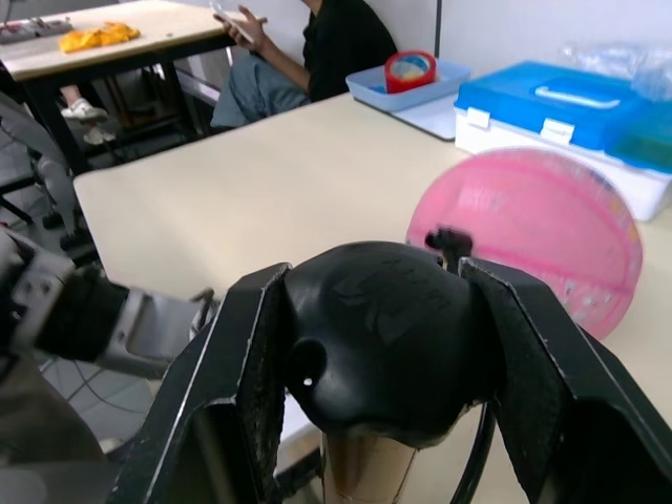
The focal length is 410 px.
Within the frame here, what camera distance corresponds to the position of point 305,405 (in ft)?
0.241

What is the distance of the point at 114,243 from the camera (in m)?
0.544

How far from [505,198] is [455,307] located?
0.729 ft

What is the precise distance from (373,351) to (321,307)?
13 mm

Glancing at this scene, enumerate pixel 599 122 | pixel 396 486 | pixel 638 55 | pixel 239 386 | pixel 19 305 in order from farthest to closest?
pixel 638 55
pixel 599 122
pixel 19 305
pixel 396 486
pixel 239 386

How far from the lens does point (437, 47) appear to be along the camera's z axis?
40.63 inches

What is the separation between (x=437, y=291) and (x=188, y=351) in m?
0.046

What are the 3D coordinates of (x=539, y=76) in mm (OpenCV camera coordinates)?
(314, -272, 626)

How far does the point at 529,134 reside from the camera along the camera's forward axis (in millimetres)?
543

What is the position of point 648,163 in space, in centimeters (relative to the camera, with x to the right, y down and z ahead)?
(35.0, -9.9, 45.2)

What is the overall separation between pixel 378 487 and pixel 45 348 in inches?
10.19

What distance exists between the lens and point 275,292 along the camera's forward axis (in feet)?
0.271

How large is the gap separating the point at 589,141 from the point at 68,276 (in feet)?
1.827

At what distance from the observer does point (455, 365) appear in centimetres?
7.1

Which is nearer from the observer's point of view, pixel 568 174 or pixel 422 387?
pixel 422 387

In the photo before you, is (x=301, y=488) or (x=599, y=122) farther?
(x=599, y=122)

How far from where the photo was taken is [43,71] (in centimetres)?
114.5

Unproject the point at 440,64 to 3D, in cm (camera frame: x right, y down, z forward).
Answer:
(22.2, -40.3, 87.1)

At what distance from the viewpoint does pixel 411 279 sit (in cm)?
8.1

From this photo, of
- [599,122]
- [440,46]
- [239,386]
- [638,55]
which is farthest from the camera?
[440,46]

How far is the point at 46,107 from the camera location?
3.932 ft

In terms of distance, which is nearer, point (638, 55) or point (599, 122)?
point (599, 122)

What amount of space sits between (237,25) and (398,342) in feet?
4.905
